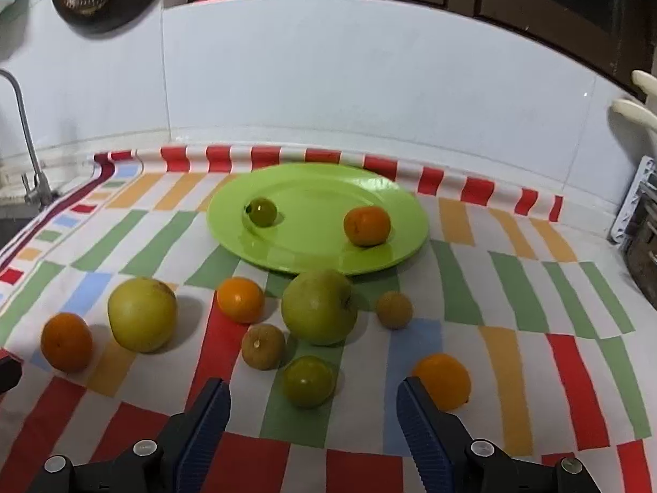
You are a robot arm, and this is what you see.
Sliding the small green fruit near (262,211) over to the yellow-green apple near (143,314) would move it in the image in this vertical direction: down.
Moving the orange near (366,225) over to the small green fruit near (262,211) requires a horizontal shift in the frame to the left.
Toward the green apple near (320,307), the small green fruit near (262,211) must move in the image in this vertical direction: down.
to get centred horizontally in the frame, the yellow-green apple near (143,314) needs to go right.
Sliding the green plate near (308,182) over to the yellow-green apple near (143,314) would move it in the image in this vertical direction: down.
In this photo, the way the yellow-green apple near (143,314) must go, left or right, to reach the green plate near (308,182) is right.
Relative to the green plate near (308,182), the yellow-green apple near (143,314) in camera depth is closer.
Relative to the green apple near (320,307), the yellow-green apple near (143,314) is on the left in the image.
